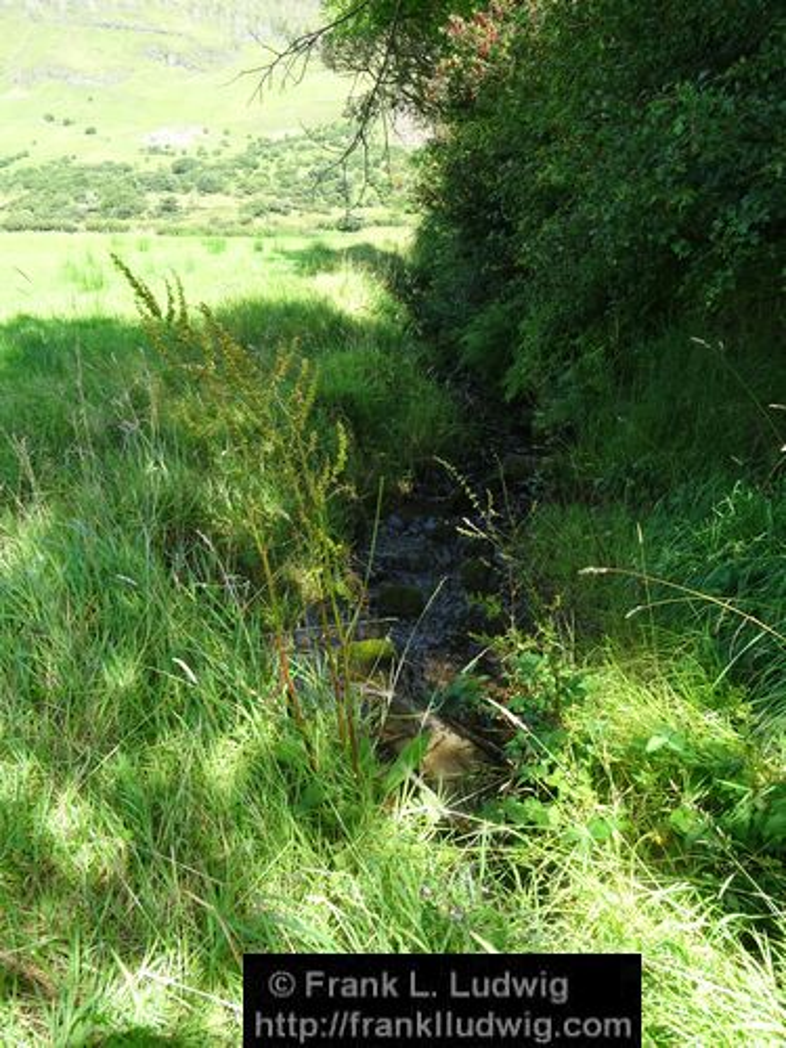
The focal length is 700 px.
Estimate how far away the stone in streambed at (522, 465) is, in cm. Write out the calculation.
Opposite edges: (503, 467), (537, 467)
Actual span ≈ 25.2 cm
Apparent span = 537 − 503 = 34 px
Distance from the camera = focal length × actual span / apparent span = 700 × 25.2 / 34 = 518.8 cm
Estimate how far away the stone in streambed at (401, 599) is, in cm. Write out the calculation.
Opposite edges: (377, 601), (425, 601)
Actual span ≈ 25.2 cm
Apparent span = 425 − 377 = 48 px
Distance from the camera = focal length × actual span / apparent span = 700 × 25.2 / 48 = 367.5 cm
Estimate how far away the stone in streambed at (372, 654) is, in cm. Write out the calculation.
Opposite edges: (349, 656), (394, 656)
Actual span ≈ 20.2 cm
Apparent span = 394 − 349 = 45 px
Distance from the camera = focal length × actual span / apparent span = 700 × 20.2 / 45 = 314.2 cm
